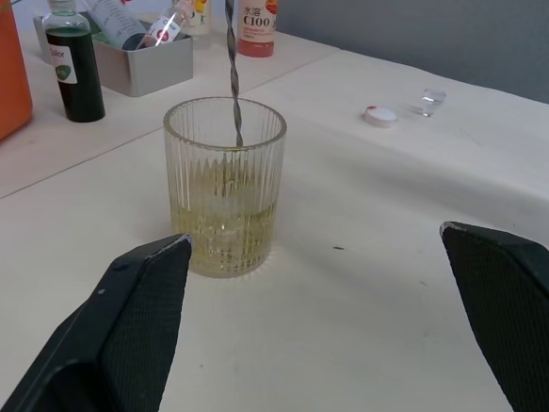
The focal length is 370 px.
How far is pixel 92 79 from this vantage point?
14.47 inches

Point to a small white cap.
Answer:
(379,117)

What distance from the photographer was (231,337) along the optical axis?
0.689 ft

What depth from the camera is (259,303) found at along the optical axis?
230mm

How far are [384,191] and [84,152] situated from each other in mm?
278

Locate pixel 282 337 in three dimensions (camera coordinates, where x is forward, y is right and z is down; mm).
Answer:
(212, 4, 74)

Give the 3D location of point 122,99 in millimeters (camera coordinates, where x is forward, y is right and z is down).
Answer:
(444, -178, -125)

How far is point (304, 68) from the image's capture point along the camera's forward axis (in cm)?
60.9

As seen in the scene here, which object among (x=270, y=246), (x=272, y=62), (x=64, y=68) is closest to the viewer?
(x=270, y=246)

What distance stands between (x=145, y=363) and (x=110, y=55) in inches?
17.40

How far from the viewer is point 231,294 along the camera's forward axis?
23.4cm

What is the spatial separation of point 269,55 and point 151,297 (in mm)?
627

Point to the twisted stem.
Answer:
(234, 71)

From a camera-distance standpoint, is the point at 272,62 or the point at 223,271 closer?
the point at 223,271

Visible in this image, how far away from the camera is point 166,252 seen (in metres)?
0.084

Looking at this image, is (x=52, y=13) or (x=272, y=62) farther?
(x=272, y=62)

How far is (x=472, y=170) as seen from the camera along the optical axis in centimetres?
38.9

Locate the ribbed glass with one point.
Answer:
(225,200)

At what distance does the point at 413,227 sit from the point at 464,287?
0.220 metres

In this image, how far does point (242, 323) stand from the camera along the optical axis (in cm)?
21.7
